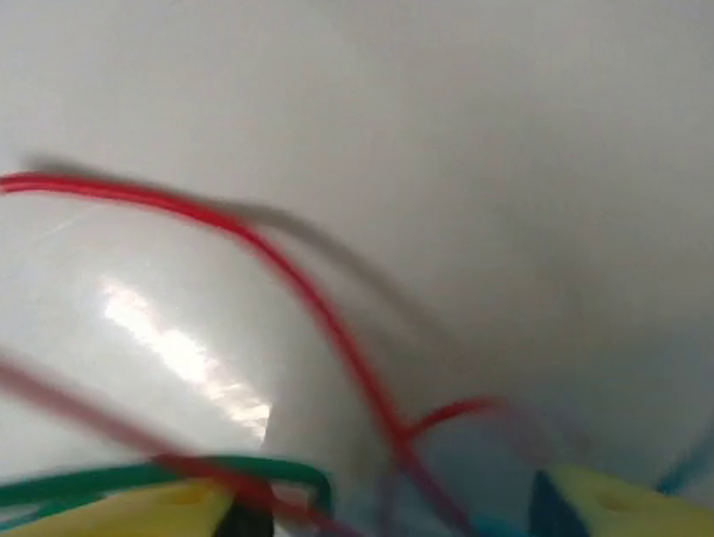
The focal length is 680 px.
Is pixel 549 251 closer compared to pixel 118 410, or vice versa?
pixel 549 251

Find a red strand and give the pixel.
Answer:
(276, 254)

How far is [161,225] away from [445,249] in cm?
4.6

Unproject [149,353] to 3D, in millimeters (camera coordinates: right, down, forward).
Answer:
(-34, 14, 114)

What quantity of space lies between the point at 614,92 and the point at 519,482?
59 millimetres

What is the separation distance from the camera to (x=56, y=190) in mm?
115

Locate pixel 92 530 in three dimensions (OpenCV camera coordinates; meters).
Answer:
(-0.028, 0.028, 0.073)

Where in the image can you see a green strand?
(69,487)

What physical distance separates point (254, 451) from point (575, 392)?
0.052 metres

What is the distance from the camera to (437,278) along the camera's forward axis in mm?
101

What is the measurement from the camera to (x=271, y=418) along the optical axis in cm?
11.0

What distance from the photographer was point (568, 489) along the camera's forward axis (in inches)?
3.17

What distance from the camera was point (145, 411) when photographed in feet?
0.380

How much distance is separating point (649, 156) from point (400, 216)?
1.43 inches

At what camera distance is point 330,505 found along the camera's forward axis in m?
0.110

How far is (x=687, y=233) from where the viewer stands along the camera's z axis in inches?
3.63

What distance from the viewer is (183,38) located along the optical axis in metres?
0.106
